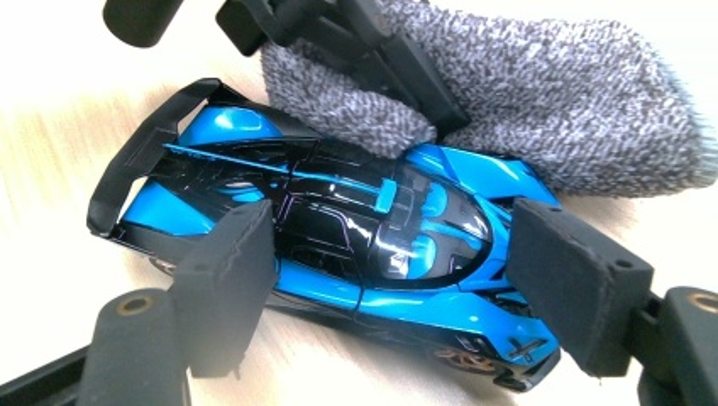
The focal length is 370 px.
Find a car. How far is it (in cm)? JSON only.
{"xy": [392, 225], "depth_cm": 10.2}
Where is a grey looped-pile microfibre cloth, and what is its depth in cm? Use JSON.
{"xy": [564, 87], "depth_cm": 11.3}
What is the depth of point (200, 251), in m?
0.07
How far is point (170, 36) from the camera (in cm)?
21.7
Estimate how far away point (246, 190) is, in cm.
11.2
